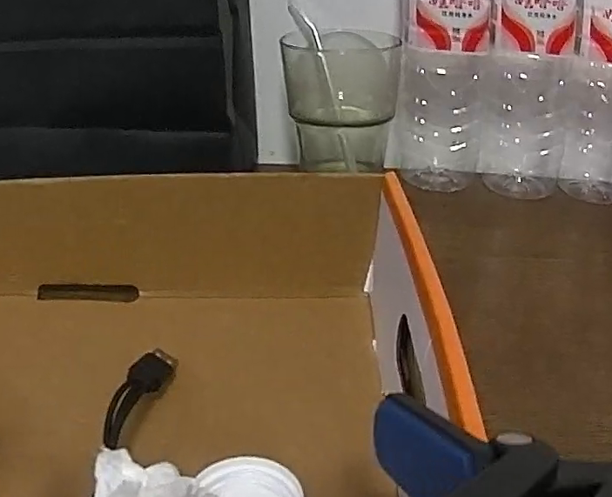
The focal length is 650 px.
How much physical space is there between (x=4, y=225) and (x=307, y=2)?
0.934 feet

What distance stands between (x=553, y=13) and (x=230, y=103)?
232 mm

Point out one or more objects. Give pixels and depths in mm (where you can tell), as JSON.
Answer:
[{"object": "black cable", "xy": [132, 386]}, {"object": "white lid", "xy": [254, 490], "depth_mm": 208}, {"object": "glass", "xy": [336, 99]}]

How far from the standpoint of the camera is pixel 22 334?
31.6cm

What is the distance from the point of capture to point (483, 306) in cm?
35.3

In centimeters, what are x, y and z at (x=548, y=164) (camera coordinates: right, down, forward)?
(18.9, -6.2, 47.1)

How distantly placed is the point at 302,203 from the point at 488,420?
0.139m

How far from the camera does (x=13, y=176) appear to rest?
432 millimetres

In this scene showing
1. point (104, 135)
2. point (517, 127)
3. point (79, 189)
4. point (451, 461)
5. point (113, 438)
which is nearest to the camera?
point (451, 461)

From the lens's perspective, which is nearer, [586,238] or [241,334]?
[241,334]

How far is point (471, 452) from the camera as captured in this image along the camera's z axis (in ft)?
0.332

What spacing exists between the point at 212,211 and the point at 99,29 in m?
0.155

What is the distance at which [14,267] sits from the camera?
341 millimetres

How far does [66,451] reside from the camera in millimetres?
250

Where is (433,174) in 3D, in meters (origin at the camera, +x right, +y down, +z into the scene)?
(0.098, -0.055, 0.481)

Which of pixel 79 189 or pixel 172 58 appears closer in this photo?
pixel 79 189

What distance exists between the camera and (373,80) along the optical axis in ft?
1.407

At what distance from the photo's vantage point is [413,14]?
0.419 meters
